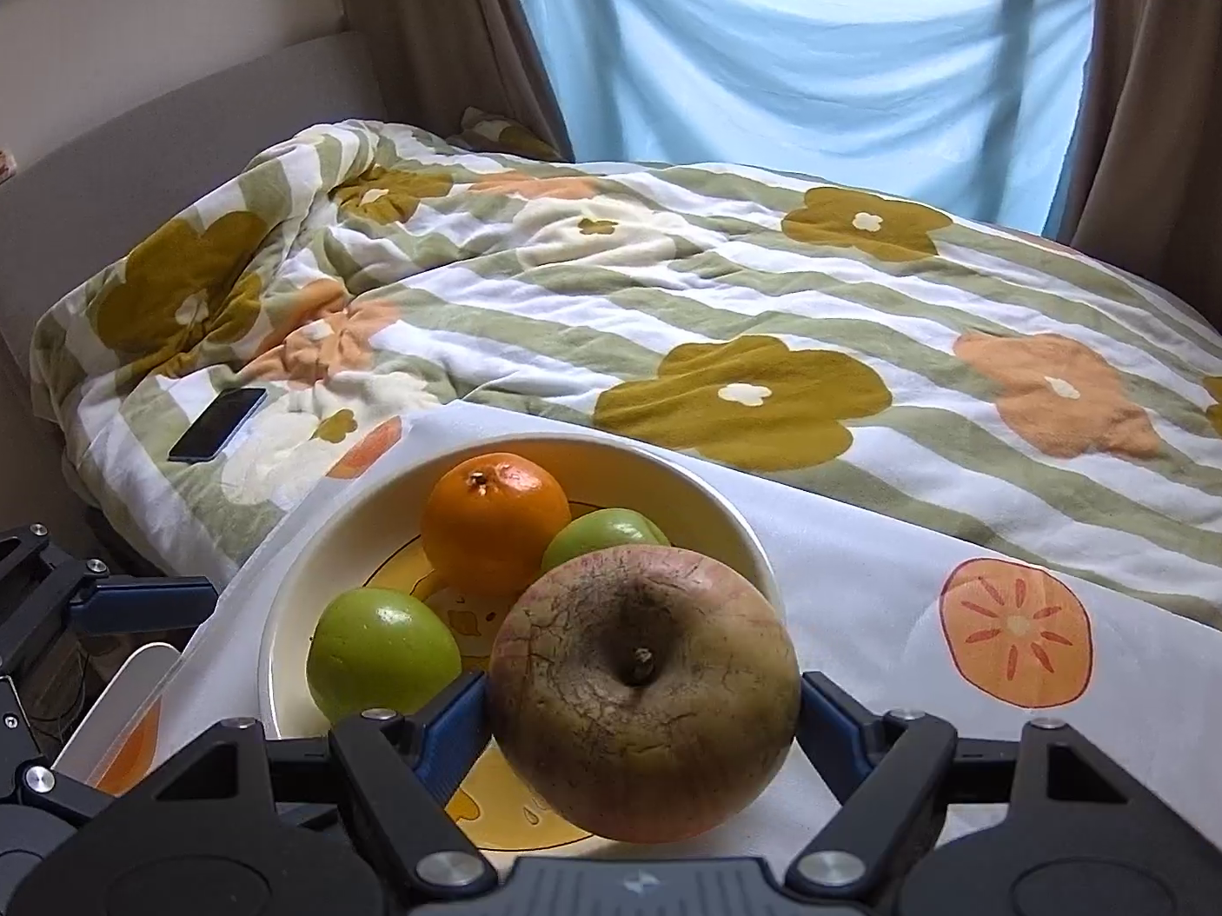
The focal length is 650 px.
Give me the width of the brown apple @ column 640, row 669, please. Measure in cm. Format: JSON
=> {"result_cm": 6.1}
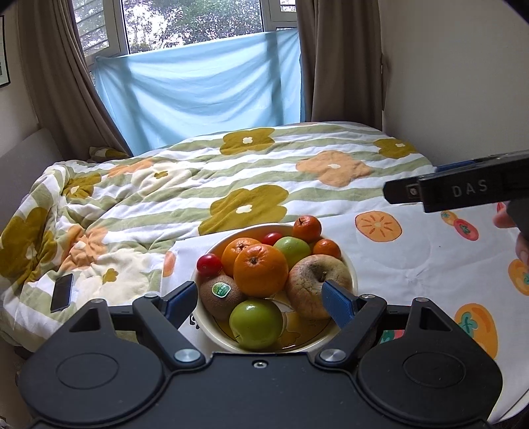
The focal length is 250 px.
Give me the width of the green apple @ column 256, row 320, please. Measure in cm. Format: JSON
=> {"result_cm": 5.2}
